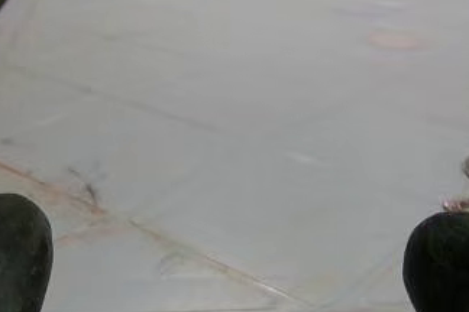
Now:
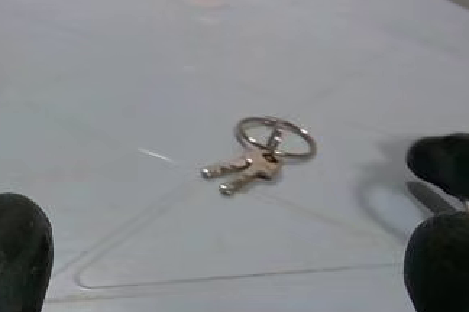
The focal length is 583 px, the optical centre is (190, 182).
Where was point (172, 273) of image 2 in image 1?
hidden
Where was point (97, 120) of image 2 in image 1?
[339, 161]
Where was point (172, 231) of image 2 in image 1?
hidden
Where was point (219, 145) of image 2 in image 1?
[447, 180]
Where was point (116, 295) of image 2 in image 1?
[402, 310]
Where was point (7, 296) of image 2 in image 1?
on the gripper
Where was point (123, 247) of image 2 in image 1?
[395, 271]
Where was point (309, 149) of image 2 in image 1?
out of view
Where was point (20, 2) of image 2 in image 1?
[237, 56]
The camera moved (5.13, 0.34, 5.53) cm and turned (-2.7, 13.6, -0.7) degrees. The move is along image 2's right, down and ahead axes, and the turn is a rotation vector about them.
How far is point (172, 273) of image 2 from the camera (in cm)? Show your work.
Match in image 1: hidden, so can't triangulate
Estimated depth ≈ 20.4 cm
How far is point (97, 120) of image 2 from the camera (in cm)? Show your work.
Match in image 1: (339, 161)
Lens distortion: small
With the camera's turn undone = (339, 161) rotated by (2.7, -13.6, 0.7) degrees = (198, 135)
Shift in x = 198 − 97 = 101 px
Pixels from centre = 198 − 190 = 8 px
Depth = (focal length × move right − pixels from centre × move ahead) / shift = (583 × 5.13 − 8 × 5.53) / 101 = (2990.79 − 44.24) / 101 = 2946.55 / 101 = 29.2 cm
